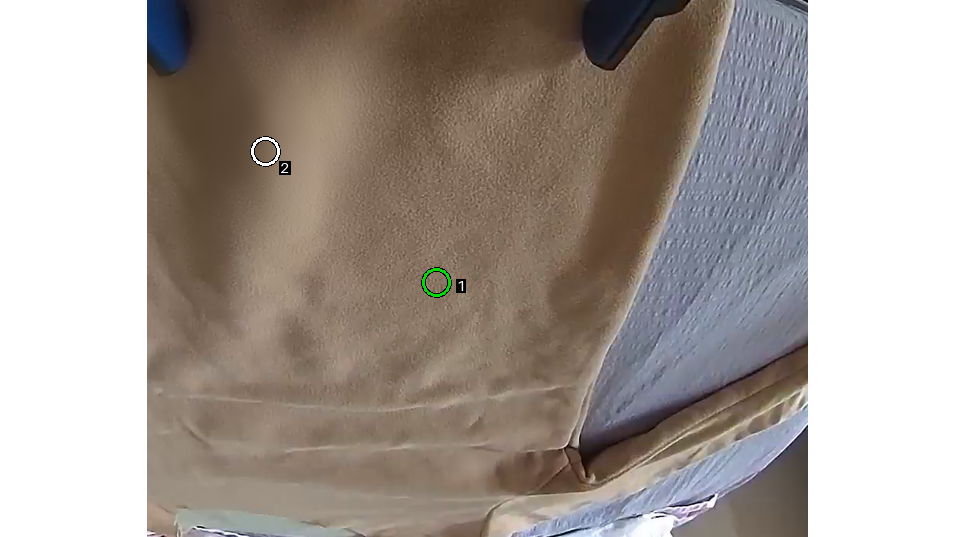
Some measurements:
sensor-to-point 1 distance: 158 mm
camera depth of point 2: 113 mm
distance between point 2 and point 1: 71 mm
